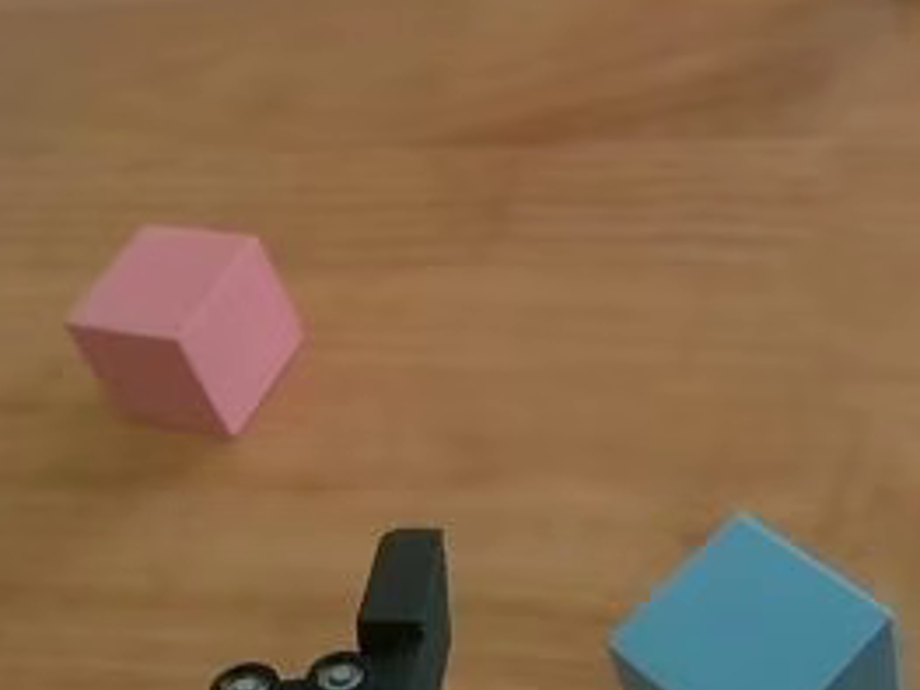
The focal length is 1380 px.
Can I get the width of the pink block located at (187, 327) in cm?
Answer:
Approximately 4.2 cm.
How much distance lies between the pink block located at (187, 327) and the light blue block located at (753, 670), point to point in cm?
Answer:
Approximately 13.6 cm.
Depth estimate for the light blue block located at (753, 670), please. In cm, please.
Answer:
Approximately 19.1 cm.
